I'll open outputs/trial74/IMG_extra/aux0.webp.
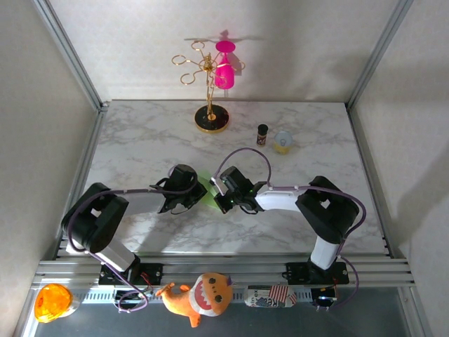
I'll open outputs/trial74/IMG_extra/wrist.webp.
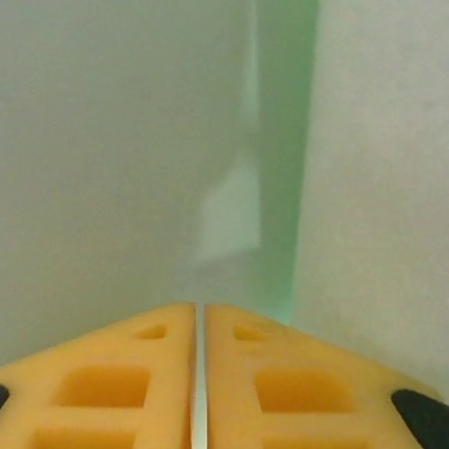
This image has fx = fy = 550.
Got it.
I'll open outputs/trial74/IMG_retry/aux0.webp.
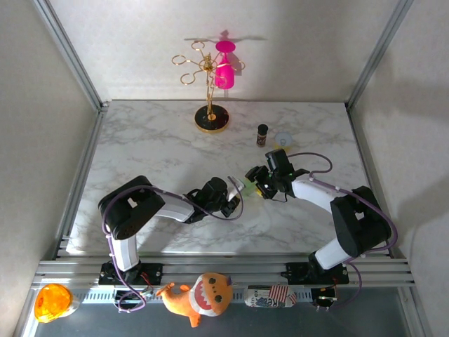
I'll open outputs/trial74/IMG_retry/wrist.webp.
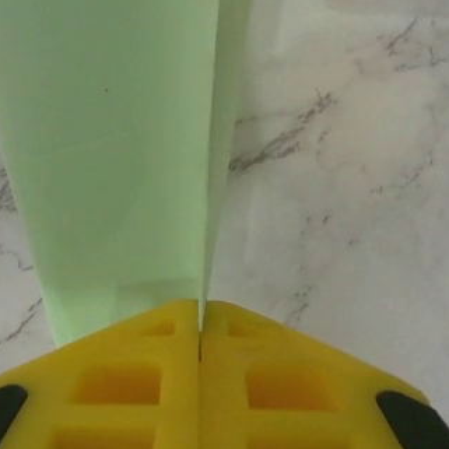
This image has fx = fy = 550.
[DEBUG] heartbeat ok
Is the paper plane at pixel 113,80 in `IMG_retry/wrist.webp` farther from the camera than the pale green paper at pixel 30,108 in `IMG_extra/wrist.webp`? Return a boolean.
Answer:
True
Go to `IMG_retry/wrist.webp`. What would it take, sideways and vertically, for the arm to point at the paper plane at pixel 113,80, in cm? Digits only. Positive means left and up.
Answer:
+1.9, +3.0
